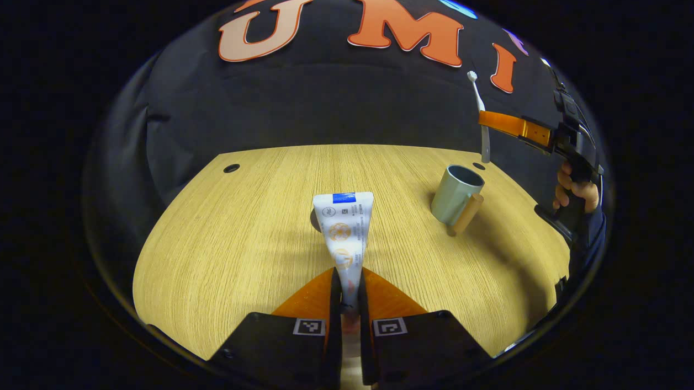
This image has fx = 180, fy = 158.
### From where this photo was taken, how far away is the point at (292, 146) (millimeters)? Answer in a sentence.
From where the picture was taken, the point at (292, 146) is about 692 millimeters away.

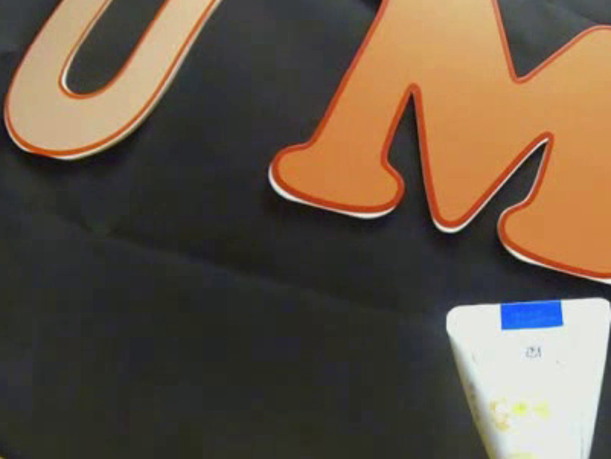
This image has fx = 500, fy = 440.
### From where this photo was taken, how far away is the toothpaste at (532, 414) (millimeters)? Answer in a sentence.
From where the picture was taken, the toothpaste at (532, 414) is about 94 millimeters away.

